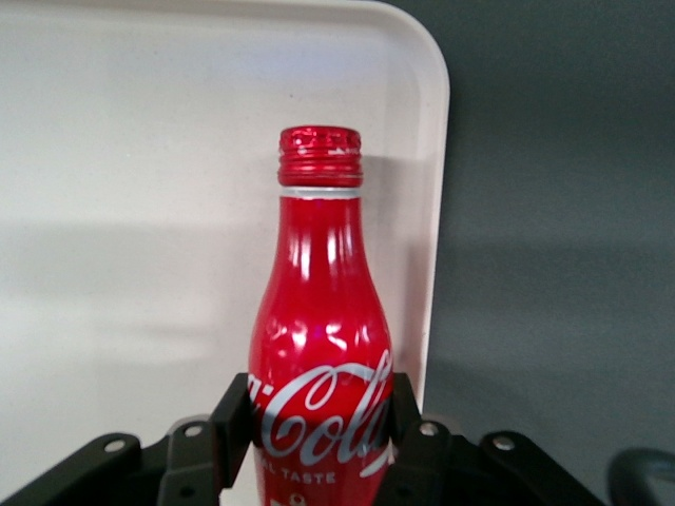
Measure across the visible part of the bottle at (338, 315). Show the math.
Actual size ~ 4.0 cm
Opposite edges: (257, 315), (383, 315)
Size in the image = 383 - 257 = 126 px
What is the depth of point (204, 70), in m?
0.172
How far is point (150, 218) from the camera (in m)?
0.180
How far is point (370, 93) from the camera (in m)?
0.174
